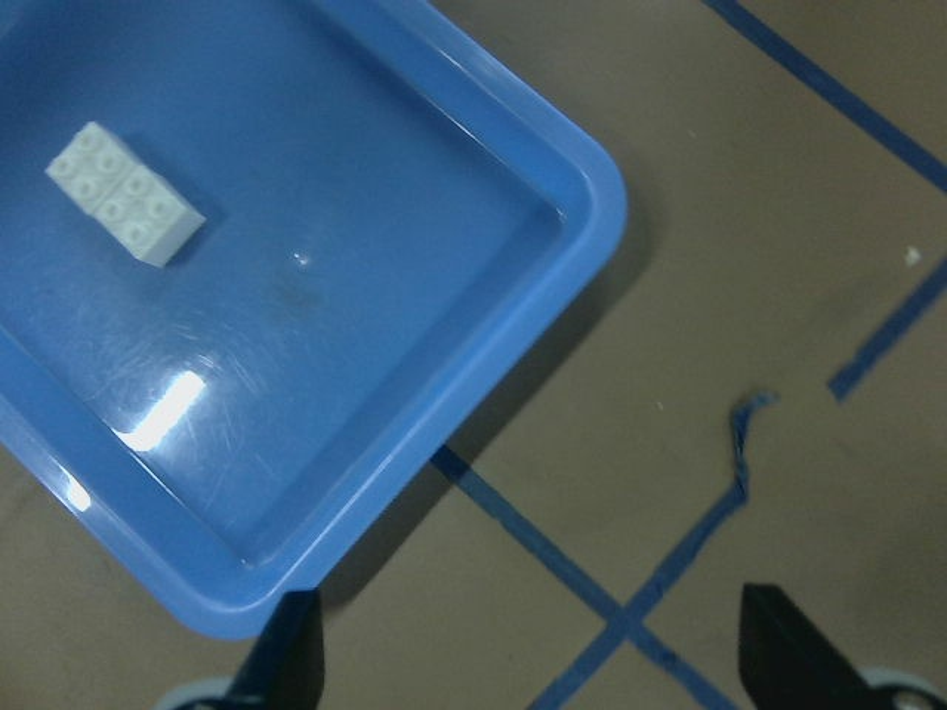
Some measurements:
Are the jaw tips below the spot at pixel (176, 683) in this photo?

No

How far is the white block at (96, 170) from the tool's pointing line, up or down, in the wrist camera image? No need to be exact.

Up by 0.12 m

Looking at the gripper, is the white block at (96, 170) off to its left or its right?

Left

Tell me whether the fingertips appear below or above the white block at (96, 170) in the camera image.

Below

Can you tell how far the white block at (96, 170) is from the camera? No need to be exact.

0.32 m

